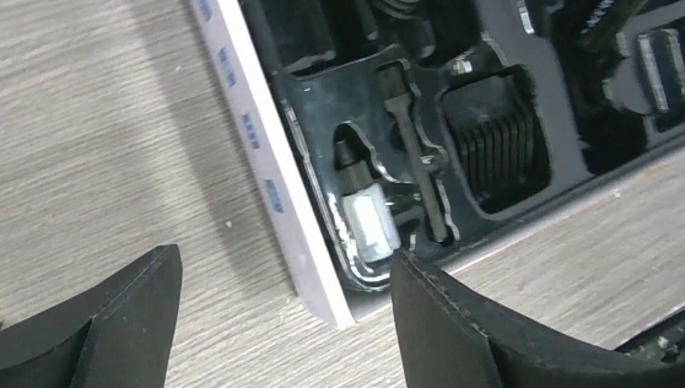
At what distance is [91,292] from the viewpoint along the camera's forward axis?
102mm

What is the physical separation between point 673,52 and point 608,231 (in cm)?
11.5

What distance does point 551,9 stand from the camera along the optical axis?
0.910 feet

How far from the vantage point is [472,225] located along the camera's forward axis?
0.248 metres

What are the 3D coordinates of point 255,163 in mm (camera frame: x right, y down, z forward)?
(-41, -14, 244)

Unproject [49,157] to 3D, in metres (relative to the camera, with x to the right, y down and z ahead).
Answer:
(-0.131, -0.016, 0.225)

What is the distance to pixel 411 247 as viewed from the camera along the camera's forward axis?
0.237 meters

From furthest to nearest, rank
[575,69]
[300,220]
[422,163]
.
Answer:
[575,69] > [422,163] > [300,220]

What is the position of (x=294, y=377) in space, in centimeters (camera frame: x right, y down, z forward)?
(-2.6, 9.5, 27.4)

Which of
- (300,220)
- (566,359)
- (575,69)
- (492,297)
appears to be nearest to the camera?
(566,359)

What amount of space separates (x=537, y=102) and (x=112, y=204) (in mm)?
207

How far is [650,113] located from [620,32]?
46 millimetres

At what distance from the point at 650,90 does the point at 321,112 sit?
18.7 cm

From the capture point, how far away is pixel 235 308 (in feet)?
0.854

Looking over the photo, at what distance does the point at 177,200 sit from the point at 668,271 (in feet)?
1.078

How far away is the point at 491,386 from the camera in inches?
2.98

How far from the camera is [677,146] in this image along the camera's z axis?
0.294 meters

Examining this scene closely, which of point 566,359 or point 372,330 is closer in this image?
point 566,359

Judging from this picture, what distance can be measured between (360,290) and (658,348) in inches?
10.20

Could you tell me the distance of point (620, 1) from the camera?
270 millimetres

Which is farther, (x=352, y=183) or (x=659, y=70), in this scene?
(x=659, y=70)

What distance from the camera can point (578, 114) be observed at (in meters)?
0.285

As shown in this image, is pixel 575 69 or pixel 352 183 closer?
pixel 352 183
